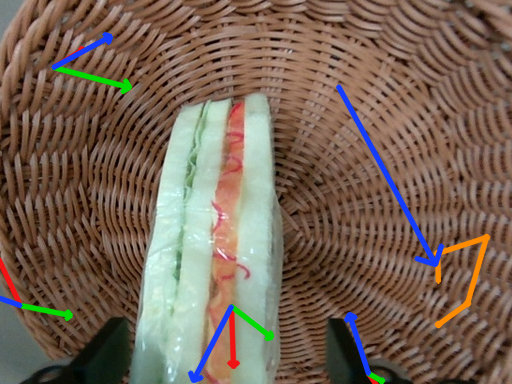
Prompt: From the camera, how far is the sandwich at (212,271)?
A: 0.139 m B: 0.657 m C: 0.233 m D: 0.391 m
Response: A: 0.139 m

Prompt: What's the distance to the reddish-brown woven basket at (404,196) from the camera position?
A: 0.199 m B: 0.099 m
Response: A: 0.199 m

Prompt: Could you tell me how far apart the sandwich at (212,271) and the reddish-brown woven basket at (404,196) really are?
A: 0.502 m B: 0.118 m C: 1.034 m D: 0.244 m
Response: B: 0.118 m

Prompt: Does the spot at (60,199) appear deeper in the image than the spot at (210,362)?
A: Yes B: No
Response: A: Yes

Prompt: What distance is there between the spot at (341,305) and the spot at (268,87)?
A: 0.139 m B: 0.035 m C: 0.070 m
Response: A: 0.139 m

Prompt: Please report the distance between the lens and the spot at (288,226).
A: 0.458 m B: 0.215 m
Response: B: 0.215 m

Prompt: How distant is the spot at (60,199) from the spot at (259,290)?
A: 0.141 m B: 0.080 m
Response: A: 0.141 m

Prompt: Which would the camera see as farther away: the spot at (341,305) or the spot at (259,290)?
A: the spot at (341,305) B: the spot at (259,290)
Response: A: the spot at (341,305)

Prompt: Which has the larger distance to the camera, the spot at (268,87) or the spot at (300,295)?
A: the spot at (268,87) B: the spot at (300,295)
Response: B: the spot at (300,295)

